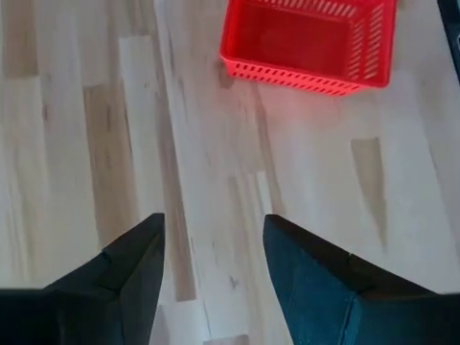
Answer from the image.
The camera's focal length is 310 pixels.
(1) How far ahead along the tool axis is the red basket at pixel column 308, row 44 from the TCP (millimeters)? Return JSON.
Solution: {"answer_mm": 268}
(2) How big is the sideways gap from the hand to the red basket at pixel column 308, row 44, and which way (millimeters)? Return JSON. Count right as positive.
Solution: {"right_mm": 115}
